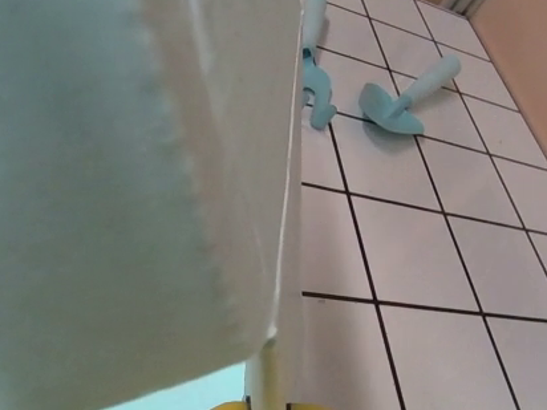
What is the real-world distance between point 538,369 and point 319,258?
0.192m

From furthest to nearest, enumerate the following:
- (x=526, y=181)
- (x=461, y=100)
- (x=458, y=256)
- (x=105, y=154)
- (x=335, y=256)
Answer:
(x=461, y=100)
(x=526, y=181)
(x=458, y=256)
(x=335, y=256)
(x=105, y=154)

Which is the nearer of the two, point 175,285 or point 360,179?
point 175,285

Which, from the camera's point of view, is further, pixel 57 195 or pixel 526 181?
pixel 526 181

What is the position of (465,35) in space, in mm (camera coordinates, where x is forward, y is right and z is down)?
(751, 266, -234)

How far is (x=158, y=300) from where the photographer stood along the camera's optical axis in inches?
2.00

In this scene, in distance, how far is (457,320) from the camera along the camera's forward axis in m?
0.387

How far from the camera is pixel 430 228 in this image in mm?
443

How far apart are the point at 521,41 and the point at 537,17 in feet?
0.109

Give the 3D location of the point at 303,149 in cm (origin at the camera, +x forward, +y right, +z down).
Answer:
(43.7, 2.4, -4.5)

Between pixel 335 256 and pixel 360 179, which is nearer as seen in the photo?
pixel 335 256

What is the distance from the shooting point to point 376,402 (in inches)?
12.33

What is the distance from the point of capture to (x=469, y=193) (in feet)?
1.652

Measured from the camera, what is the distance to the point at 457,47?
0.711 m

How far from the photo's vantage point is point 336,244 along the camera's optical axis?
385 millimetres

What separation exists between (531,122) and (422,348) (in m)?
0.431

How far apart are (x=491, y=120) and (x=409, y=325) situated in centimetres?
35.1

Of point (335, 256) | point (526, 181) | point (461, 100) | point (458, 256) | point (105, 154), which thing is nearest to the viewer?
point (105, 154)

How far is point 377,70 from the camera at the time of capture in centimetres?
57.7

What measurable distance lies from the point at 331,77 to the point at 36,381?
0.501 meters

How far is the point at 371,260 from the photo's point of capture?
390 mm

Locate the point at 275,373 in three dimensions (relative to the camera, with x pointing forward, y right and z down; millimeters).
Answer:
(63, 0, 21)

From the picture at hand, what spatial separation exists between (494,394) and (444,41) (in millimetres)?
492
